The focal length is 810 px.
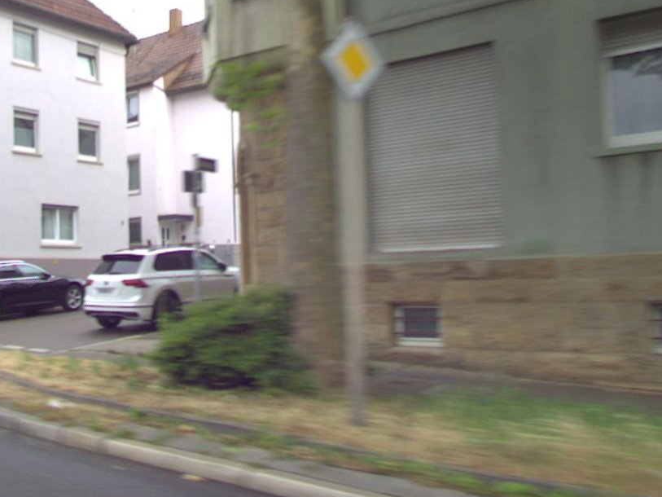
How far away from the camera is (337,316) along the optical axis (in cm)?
659

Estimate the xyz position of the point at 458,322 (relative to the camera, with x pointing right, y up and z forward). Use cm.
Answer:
(164, -96, 1148)

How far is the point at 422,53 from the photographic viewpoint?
466 inches

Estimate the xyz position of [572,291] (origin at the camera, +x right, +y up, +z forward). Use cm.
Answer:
(288, -50, 1076)

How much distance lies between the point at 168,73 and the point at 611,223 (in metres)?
28.2

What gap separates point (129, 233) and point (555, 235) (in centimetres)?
2042

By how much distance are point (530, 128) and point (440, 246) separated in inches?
76.0

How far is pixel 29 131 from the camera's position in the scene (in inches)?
1068

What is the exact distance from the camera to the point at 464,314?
1144cm

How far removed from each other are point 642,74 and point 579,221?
1941mm

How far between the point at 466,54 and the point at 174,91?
25689mm

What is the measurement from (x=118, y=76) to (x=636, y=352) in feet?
74.0

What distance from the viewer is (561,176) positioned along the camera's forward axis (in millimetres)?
10905

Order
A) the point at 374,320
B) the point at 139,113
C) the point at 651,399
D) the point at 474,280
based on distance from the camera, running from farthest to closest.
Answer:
the point at 139,113 → the point at 474,280 → the point at 651,399 → the point at 374,320

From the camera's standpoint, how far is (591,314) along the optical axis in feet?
35.0

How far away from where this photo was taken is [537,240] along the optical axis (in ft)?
36.1

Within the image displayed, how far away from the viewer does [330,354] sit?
21.4 ft

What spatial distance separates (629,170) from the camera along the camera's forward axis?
34.5 ft

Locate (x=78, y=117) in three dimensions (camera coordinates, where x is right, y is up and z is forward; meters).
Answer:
(-8.65, 4.39, 26.83)

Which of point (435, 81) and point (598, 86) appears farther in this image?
point (435, 81)

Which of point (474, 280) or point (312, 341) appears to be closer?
point (312, 341)

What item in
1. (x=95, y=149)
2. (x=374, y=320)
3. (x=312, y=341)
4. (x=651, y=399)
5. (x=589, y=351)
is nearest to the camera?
(x=374, y=320)

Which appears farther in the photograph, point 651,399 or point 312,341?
point 651,399
